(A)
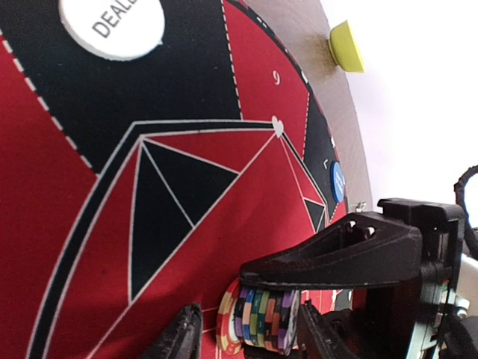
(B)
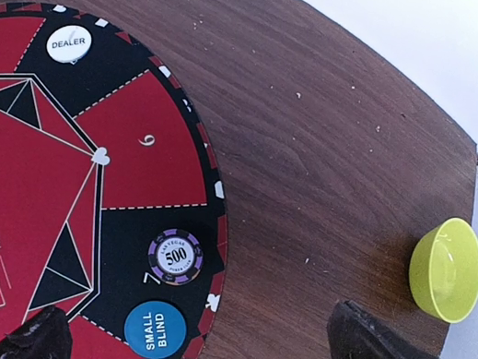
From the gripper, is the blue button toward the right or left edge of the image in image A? Right.
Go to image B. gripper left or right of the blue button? Right.
